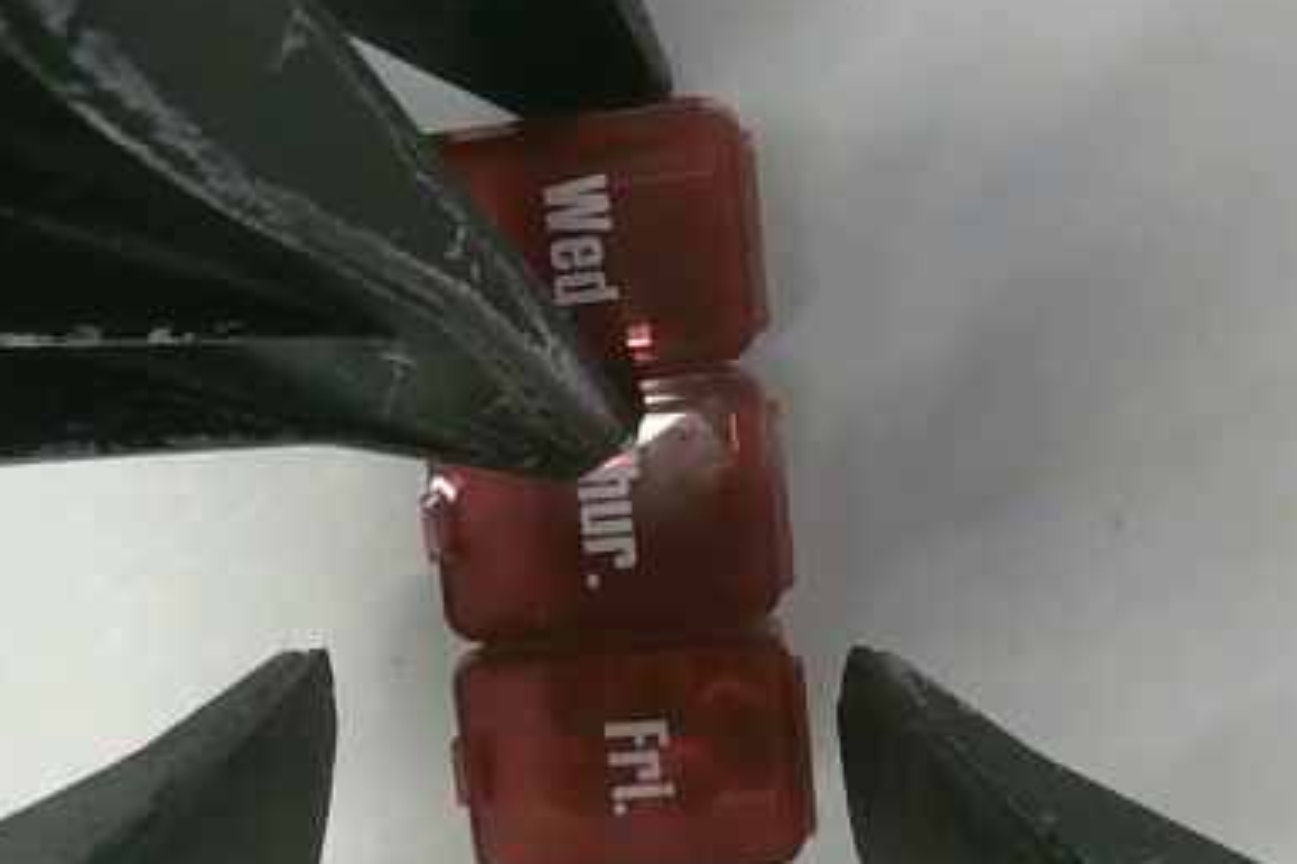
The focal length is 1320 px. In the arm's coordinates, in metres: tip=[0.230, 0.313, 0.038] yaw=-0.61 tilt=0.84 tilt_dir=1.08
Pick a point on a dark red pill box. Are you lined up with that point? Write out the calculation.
Dark red pill box: pixel (613, 758)
Going straight down, the gripper lands at: (582, 678)
Gap right in the picture ≈ 0.004 m
Gap up in the picture ≈ -0.009 m
Picture right, in the arm's axes = (cos(yaw), sin(yaw)) = (cos(-0.61), sin(-0.61)) = (0.820, -0.573)
Picture up, in the arm's axes = (-sin(yaw), cos(yaw)) = (0.573, 0.820)
Move = gap right · picture right + gap up · picture up = 0.004 · (0.820, -0.573) + (-0.009) · (0.573, 0.820) = (-0.002, -0.010) m
New position = tip + move = (0.230, 0.313) + (-0.002, -0.010) = (0.228, 0.303) m
Length of the move = √((-0.002)² + (-0.010)²) = 0.010 m
Lined up (within 0.02 m)? 0.010 < 0.02, so yes
